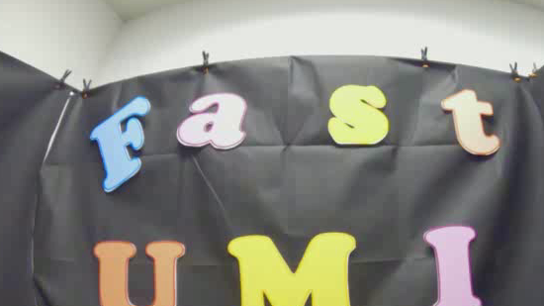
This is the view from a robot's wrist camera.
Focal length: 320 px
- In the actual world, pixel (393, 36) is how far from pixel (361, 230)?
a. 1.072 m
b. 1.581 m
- a. 1.072 m
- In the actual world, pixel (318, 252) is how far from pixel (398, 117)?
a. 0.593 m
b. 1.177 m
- a. 0.593 m
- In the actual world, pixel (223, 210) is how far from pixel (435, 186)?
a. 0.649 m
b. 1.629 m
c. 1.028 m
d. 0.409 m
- a. 0.649 m
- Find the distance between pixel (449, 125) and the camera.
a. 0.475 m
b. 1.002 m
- b. 1.002 m
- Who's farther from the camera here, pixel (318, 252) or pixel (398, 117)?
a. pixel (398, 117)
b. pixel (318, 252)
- a. pixel (398, 117)
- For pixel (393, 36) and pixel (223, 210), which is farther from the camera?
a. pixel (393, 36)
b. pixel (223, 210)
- a. pixel (393, 36)
